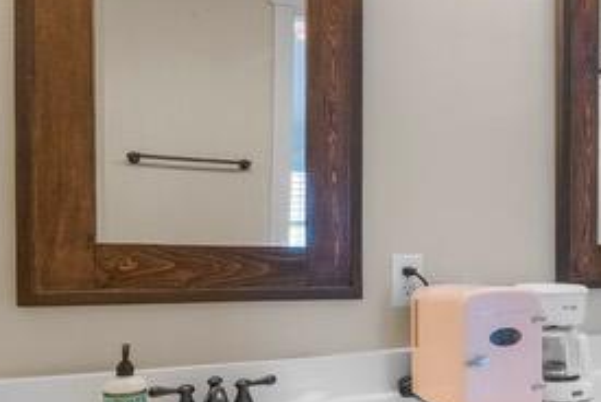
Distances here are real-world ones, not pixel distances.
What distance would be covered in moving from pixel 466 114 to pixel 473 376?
0.67 metres

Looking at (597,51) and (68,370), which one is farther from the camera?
(597,51)

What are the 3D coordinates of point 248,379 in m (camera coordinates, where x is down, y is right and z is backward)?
(0.35, -0.09, -1.23)

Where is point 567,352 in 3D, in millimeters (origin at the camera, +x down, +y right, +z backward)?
(317, 554, -1159)

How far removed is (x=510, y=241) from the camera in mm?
1411

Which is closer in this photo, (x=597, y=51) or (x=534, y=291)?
(x=534, y=291)

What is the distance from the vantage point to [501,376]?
1019 millimetres

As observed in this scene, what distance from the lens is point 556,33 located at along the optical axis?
1.48m

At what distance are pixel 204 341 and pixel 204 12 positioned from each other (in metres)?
0.66

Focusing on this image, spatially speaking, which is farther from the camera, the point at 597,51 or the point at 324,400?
the point at 597,51

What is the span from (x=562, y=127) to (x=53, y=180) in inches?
43.7

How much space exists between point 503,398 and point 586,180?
27.7 inches

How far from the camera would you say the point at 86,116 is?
127 cm

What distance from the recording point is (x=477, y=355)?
3.35 ft

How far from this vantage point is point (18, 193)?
4.07ft

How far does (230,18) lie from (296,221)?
43 centimetres

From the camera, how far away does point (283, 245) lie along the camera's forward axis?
4.31 feet

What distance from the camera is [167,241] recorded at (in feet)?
4.19

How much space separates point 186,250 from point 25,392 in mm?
360

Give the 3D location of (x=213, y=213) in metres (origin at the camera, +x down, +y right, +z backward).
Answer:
(0.03, -0.16, -1.31)

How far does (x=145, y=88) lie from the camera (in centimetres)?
131
